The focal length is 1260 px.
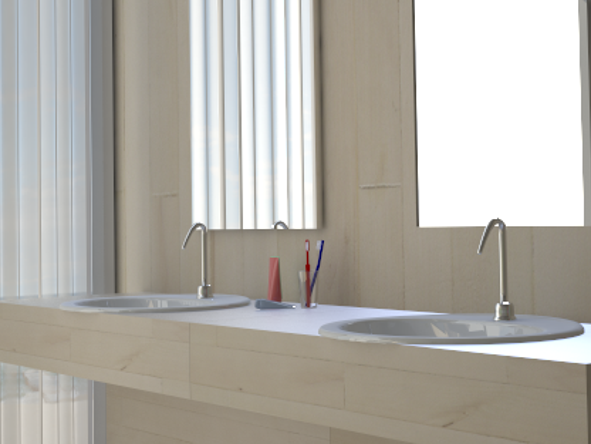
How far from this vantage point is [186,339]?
2948mm

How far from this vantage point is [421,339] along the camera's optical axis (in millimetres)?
2303

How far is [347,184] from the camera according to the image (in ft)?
10.9

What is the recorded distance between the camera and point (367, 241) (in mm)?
3248

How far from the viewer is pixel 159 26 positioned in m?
4.12

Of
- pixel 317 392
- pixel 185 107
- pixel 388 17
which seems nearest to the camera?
pixel 317 392

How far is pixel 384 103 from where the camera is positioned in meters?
3.18

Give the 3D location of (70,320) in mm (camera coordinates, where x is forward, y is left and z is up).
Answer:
(3446, 602, -263)

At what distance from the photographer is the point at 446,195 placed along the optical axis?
3.00 meters

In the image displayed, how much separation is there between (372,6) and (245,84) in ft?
1.94

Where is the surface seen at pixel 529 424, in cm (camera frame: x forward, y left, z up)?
(206, -38, -33)

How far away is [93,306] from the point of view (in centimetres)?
367

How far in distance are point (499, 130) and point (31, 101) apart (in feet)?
5.93

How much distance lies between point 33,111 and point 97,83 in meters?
0.26

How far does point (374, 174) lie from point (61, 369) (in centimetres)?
102

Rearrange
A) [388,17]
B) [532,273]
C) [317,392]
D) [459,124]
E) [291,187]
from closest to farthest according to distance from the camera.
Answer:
[317,392] → [532,273] → [459,124] → [388,17] → [291,187]

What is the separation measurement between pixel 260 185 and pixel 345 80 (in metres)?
0.46

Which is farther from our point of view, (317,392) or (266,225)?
(266,225)

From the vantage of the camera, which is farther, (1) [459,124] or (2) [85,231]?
(2) [85,231]

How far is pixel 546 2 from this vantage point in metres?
2.72

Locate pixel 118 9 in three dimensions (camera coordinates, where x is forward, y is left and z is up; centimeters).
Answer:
(434, 61, 73)

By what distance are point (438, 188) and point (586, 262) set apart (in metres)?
0.50
